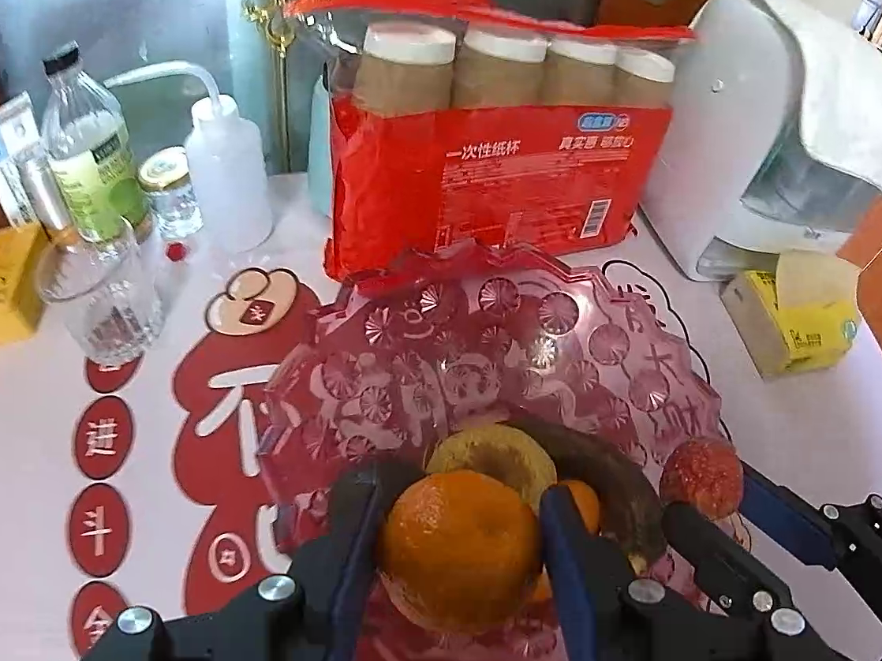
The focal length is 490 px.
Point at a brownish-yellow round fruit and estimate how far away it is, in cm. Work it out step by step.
Pixel: (493, 461)
Endpoints: (442, 440), (556, 481)
Size in the image = sqrt((556 - 442)^2 + (481 - 440)^2) = 121 px
Physical size ≈ 6.5 cm
Depth = focal length * physical size / size in the image = 490 * 6.5 / 121 = 26.3 cm
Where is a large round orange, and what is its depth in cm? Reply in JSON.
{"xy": [461, 556], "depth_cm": 9.4}
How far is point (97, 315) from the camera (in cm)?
26.6
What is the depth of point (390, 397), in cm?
31.1
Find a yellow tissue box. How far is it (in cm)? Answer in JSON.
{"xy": [793, 323], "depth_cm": 36.6}
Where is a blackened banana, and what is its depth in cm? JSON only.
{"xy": [603, 473], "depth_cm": 27.2}
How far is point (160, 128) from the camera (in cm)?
32.3
